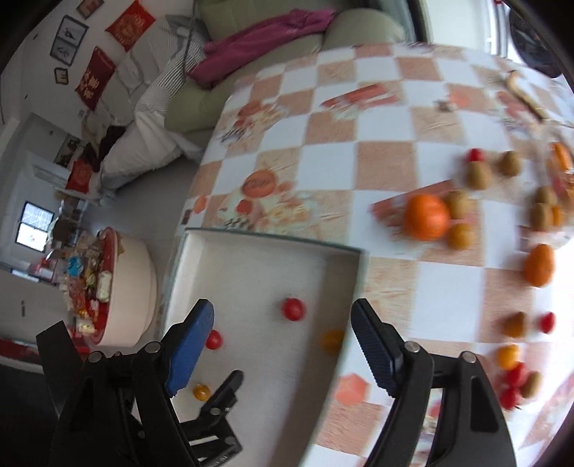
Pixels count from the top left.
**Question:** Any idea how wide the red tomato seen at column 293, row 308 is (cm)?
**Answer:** 2.1 centimeters

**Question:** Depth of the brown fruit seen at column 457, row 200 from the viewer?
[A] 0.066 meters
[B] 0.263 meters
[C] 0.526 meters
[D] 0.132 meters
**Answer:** D

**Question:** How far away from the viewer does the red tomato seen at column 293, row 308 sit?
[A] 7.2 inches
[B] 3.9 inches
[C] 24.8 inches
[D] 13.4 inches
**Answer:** A

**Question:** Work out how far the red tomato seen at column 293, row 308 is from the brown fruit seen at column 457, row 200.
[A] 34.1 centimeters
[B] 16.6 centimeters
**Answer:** B

